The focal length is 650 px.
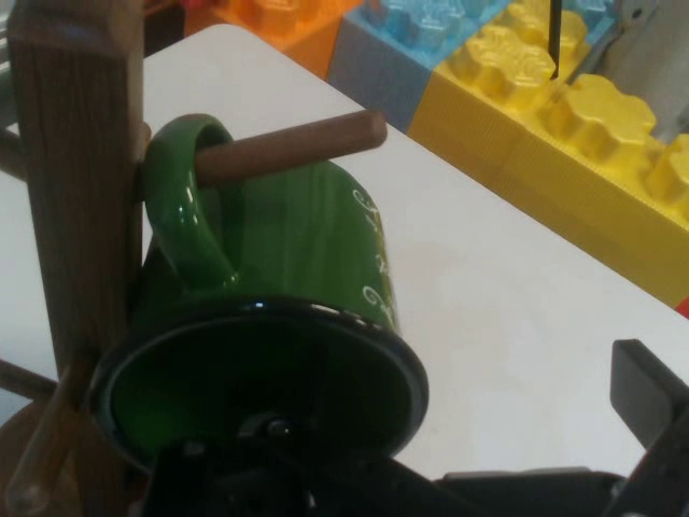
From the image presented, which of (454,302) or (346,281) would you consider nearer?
(346,281)

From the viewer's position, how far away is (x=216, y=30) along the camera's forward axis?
68.4cm

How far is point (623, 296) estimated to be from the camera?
59.1cm

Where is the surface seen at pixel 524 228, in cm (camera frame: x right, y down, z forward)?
(16.9, -2.7, 61.4)

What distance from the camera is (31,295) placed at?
43.8 centimetres

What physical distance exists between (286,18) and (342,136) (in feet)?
2.553

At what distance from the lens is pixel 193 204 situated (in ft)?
0.521

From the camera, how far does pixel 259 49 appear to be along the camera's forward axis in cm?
68.3

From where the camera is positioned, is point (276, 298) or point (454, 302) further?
point (454, 302)

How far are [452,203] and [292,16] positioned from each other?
1.363 ft

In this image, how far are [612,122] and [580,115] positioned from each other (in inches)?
1.80

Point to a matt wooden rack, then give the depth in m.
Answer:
[76, 182], 0.158 m

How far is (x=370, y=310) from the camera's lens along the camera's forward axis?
17.5 centimetres

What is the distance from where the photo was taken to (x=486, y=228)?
601mm

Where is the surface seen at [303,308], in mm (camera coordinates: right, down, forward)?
(-11, 13, 161)

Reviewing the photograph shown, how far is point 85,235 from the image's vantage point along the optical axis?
0.559ft

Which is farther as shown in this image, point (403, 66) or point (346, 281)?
point (403, 66)

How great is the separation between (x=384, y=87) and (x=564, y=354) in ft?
1.931
